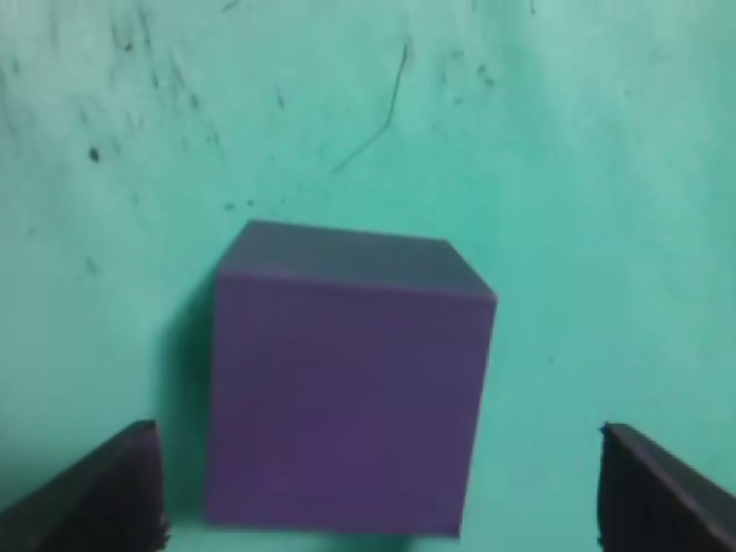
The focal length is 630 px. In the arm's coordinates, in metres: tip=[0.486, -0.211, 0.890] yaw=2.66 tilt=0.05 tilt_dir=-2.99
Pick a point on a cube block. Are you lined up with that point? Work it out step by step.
Cube block: at (341, 405)
Where the gripper would land: (374, 404)
Gap right in the image: about -0.007 m
Gap up in the image: about 0.000 m
Image right, in the arm's axes = (cos(yaw), sin(yaw)) = (cos(2.66), sin(2.66)) = (-0.886, 0.463)
Image up, in the arm's axes = (-sin(yaw), cos(yaw)) = (-0.463, -0.886)
Move = gap right * image right + gap up * image up = -0.007 * (-0.886, 0.463) + 0.000 * (-0.463, -0.886) = (0.006, -0.003) m
Goal = tip + move = (0.486, -0.211) + (0.006, -0.003) = (0.492, -0.214) m
Length of the move = sqrt(0.006^2 + (-0.003)^2) = 0.007 m
Lined up (within 0.02 m)? 0.007 < 0.02, so yes
